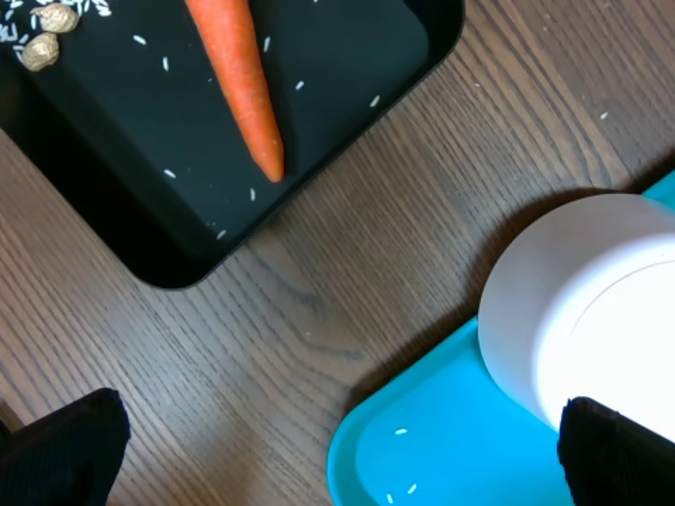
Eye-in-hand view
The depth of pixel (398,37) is twenty-two centimetres.
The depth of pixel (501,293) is twenty-one centimetres.
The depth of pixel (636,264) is sixteen centimetres.
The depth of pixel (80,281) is twenty-six centimetres.
